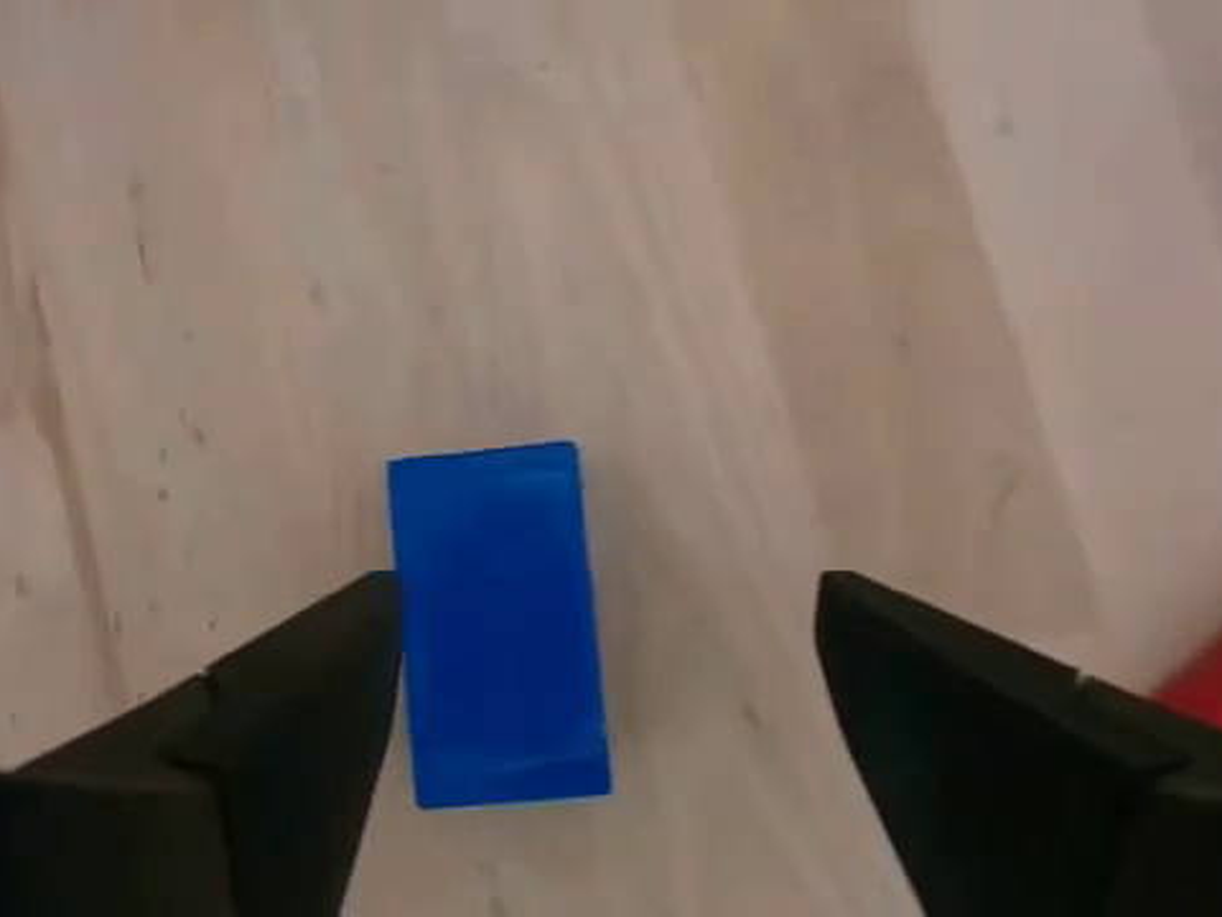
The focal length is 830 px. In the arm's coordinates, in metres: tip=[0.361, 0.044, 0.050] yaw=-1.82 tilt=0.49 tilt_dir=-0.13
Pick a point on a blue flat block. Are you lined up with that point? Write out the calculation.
Blue flat block: pixel (502, 625)
Where the gripper would land: (600, 595)
Error right in the image ~ -0.016 m
Error up in the image ~ -0.004 m
Image right, in the arm's axes = (cos(yaw), sin(yaw)) = (cos(-1.82), sin(-1.82)) = (-0.247, -0.969)
Image up, in the arm's axes = (-sin(yaw), cos(yaw)) = (0.969, -0.247)
Move = error right * image right + error up * image up = -0.016 * (-0.247, -0.969) + (-0.004) * (0.969, -0.247) = (0.000, 0.016) m
New position = tip + move = (0.361, 0.044) + (0.000, 0.016) = (0.361, 0.060) m
Distance to move = sqrt(0.000**2 + 0.016**2) = 0.016 m
Lined up (within 0.02 m)? 0.016 < 0.02, so yes
